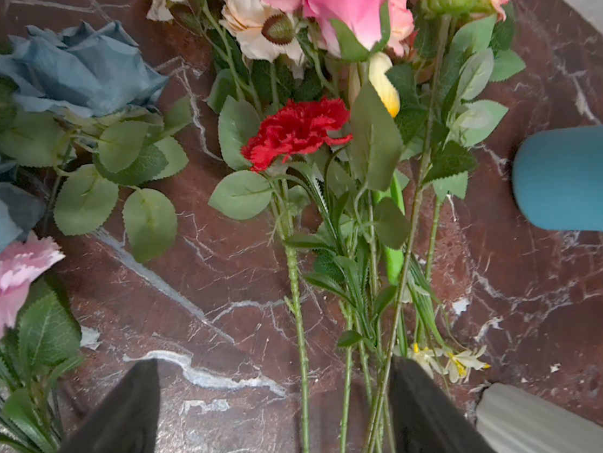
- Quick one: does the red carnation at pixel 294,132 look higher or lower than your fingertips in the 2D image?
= higher
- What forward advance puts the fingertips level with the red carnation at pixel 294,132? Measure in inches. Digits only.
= 5.5
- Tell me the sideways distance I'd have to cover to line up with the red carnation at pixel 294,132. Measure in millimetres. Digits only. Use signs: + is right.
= 11
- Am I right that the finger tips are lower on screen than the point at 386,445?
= no
